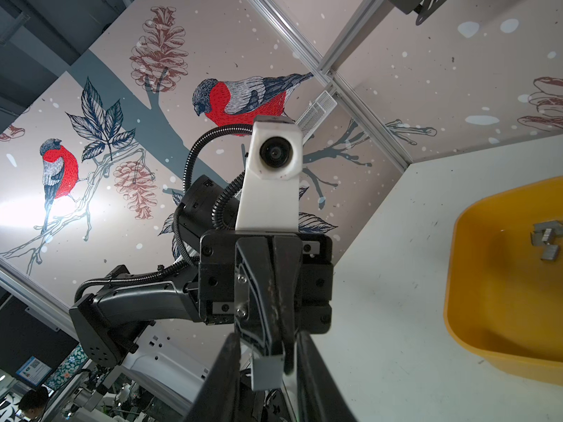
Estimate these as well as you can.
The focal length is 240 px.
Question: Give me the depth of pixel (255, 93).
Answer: 74.7 cm

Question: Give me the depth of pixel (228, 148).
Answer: 73.2 cm

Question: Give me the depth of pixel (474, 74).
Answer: 52.8 cm

